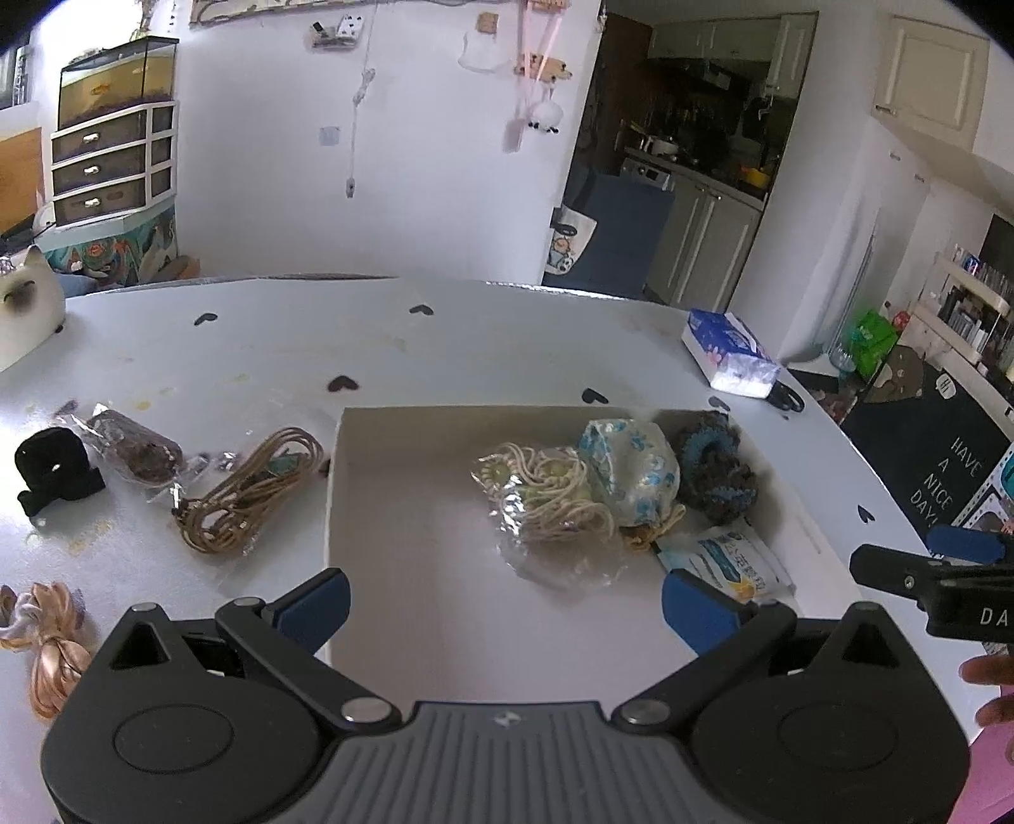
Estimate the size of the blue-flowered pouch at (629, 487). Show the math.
True size ≈ 7.3 cm
Edge pixels: (629, 419), (629, 526)
Apparent size = 526 − 419 = 107 px
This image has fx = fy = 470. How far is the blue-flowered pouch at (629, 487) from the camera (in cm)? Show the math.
Distance = focal length × true size ÷ apparent size = 470 × 7.3 ÷ 107 = 32.1 cm
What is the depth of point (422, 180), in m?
1.14
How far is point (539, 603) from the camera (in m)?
0.27
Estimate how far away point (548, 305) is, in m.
0.59
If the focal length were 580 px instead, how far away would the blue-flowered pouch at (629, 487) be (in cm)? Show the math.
Distance = focal length × true size ÷ apparent size = 580 × 7.3 ÷ 107 = 39.6 cm
